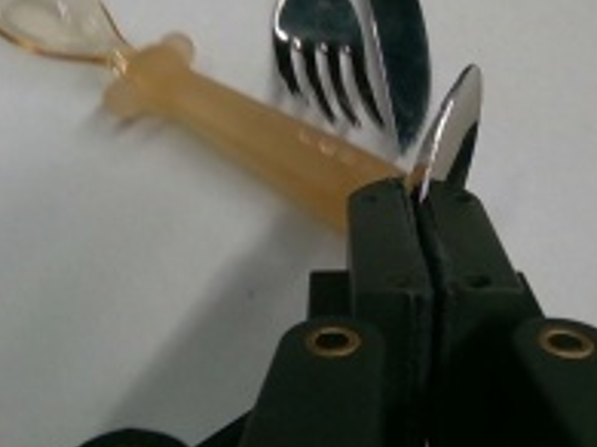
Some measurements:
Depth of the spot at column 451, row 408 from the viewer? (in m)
Roughly 0.079 meters from the viewpoint.

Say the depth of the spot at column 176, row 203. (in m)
Depth: 0.151 meters.

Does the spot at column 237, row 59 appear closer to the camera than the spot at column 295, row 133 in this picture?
no

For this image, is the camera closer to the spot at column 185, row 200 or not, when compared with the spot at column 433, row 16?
yes

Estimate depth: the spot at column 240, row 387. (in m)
Its depth is about 0.134 meters.

